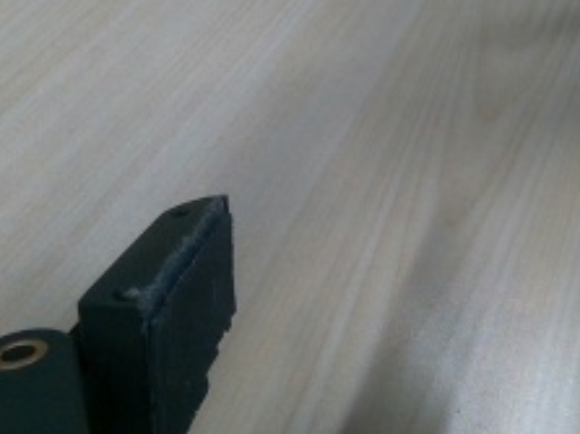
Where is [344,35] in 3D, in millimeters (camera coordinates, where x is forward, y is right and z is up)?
(188, 19, 61)

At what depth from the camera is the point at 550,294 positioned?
0.483 feet

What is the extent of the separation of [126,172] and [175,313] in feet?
0.28

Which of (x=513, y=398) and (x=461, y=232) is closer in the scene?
(x=513, y=398)

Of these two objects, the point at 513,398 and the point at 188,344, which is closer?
the point at 188,344

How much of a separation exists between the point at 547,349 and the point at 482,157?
2.39 inches

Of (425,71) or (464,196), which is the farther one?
(425,71)

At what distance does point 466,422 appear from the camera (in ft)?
0.43

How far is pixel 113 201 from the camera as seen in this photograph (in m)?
0.15

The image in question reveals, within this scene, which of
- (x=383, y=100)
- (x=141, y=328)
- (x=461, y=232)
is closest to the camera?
(x=141, y=328)

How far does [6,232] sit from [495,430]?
0.12 m

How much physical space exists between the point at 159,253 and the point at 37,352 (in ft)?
0.06

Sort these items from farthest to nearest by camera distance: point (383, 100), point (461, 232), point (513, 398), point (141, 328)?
point (383, 100) > point (461, 232) > point (513, 398) > point (141, 328)

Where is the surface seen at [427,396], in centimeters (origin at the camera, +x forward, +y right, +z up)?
(13.2, 3.3, -4.3)

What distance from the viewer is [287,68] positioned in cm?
17.8

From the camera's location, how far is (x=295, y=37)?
18.5cm

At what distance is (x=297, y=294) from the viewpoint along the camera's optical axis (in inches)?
5.60

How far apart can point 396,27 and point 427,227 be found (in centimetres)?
7.9

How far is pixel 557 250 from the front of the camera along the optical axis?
154 mm

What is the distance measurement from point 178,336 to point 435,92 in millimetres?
131

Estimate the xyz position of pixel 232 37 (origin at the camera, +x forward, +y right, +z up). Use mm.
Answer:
(182, -18, 57)

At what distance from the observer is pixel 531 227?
0.16 meters

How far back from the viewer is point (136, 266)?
80 mm
